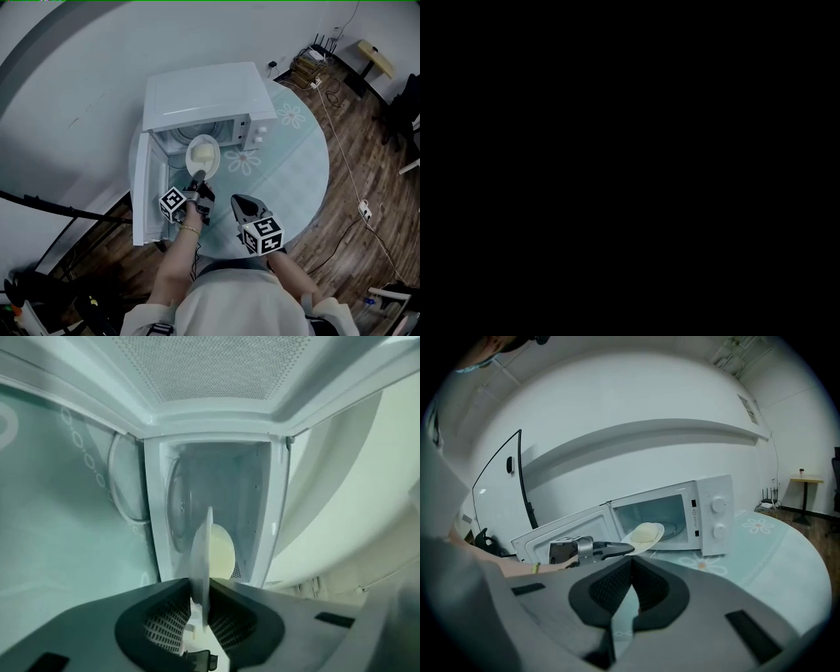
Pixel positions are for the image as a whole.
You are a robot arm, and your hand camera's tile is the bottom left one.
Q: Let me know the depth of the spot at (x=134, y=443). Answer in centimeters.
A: It's roughly 18.6 centimeters from the lens.
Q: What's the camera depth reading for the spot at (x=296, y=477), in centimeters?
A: 66.6 centimeters, roughly.
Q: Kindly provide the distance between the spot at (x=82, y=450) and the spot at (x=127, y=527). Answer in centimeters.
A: Somewhere around 13.0 centimeters.
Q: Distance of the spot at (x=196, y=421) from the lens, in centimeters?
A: I'd say 15.1 centimeters.
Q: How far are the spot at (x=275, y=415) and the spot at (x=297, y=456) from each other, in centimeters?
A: About 58.8 centimeters apart.
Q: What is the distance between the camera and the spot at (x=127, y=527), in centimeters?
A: I'd estimate 18.1 centimeters.
